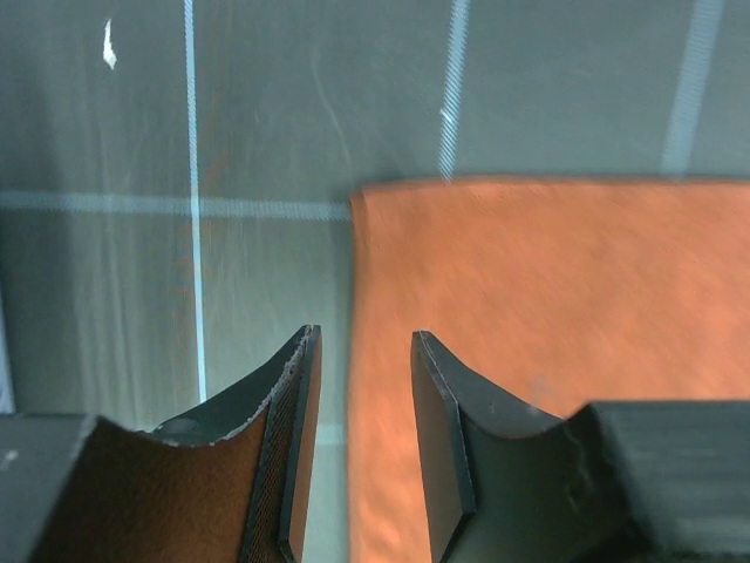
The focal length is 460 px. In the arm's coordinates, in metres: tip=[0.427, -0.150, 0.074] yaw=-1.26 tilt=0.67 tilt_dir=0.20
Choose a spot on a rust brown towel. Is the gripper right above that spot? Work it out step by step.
Rust brown towel: at (579, 292)
Where the gripper would land: (355, 298)
Gap right in the picture ≈ 0.103 m
Gap up in the picture ≈ 0.001 m
Picture right, in the arm's axes = (cos(yaw), sin(yaw)) = (cos(-1.26), sin(-1.26)) = (0.306, -0.952)
Picture up, in the arm's axes = (-sin(yaw), cos(yaw)) = (0.952, 0.306)
Move = gap right * picture right + gap up * picture up = 0.103 * (0.306, -0.952) + 0.001 * (0.952, 0.306) = (0.032, -0.098) m
Target = tip + move = (0.427, -0.150) + (0.032, -0.098) = (0.459, -0.248) m
Length of the move = sqrt(0.032^2 + (-0.098)^2) = 0.103 m
Lined up (within 0.02 m)? 0.103 >= 0.02, so no
